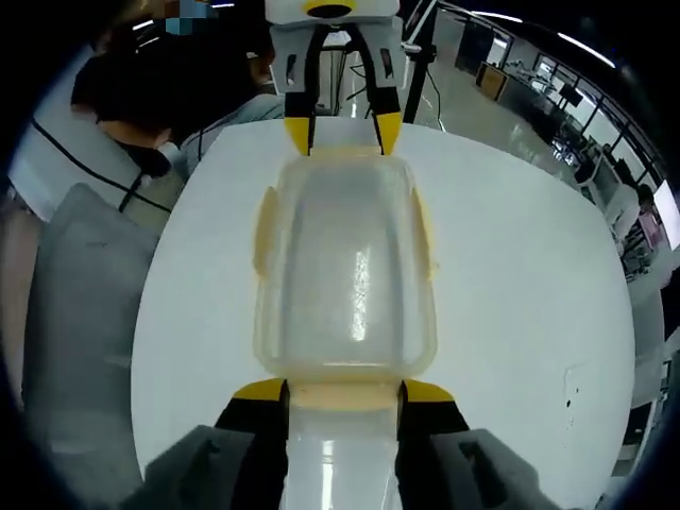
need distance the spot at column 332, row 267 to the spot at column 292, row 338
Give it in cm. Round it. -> Just about 7 centimeters.
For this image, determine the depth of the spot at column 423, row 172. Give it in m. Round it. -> Around 0.29 meters.
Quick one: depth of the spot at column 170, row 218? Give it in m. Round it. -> I'd say 0.25 meters.
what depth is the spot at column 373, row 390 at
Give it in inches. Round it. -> Roughly 4 inches from the viewpoint.
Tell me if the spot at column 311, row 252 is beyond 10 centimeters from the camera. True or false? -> true
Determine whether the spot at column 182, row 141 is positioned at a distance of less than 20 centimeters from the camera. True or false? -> false
